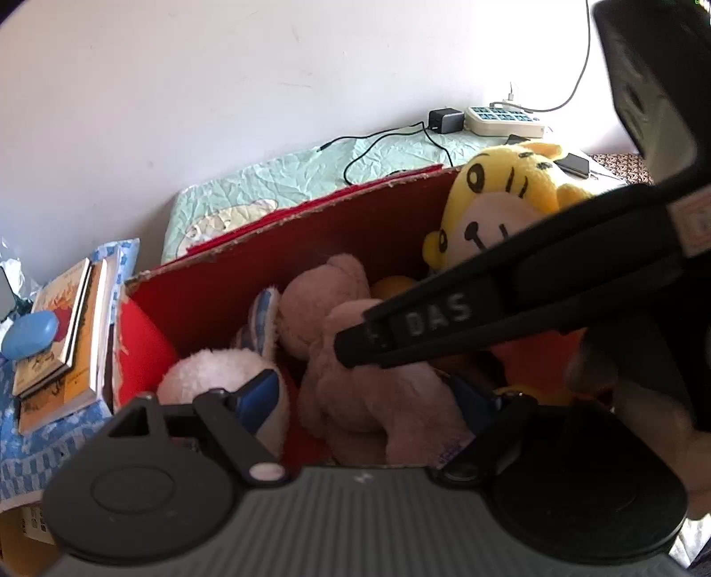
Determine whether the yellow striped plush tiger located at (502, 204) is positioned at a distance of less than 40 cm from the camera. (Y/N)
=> Y
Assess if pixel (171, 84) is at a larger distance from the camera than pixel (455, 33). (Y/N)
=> N
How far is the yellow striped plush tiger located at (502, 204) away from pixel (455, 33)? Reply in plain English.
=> 57.1 cm
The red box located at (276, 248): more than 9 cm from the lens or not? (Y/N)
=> Y
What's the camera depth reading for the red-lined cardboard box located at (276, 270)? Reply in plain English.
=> Depth: 21.6 cm.
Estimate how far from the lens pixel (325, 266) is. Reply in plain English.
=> 20.9 cm or so.
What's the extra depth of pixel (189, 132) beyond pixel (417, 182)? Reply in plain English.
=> Around 23.5 cm, I think.
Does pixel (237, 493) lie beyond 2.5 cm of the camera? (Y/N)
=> Y
